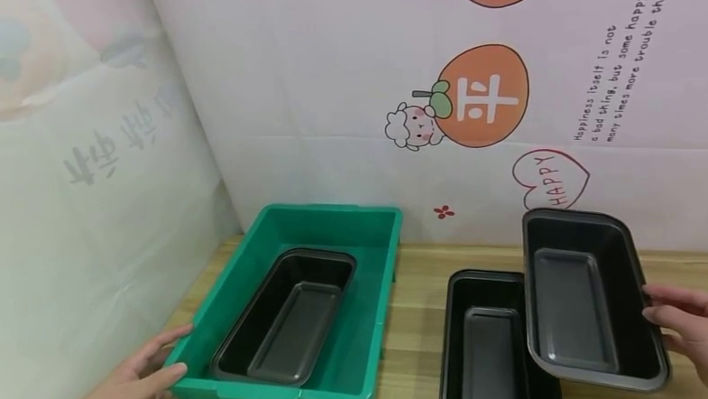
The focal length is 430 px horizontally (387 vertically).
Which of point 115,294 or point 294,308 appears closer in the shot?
point 115,294

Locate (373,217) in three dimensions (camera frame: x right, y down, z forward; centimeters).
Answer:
(3.2, 3.2, 70.9)

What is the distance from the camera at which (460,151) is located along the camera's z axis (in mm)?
639

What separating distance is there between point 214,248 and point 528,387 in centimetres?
57.3

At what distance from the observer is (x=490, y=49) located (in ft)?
1.745

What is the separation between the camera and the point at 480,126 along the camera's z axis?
60.6 cm

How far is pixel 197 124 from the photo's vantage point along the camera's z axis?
0.696 meters

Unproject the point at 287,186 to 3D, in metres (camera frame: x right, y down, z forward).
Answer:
(-0.114, -0.024, 0.747)

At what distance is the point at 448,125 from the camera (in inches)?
24.06

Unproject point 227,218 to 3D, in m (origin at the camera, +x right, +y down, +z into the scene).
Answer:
(-0.238, 0.040, 0.823)

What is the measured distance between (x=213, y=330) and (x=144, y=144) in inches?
11.43

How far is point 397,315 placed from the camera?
63.9 cm

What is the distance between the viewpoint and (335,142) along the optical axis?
26.28 inches

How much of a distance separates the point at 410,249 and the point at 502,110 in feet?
1.063

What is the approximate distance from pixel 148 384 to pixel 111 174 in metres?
0.266

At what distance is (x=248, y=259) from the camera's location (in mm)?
683

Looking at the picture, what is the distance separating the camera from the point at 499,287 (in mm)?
643

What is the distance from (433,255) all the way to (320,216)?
0.212 metres

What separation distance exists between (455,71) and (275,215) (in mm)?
390
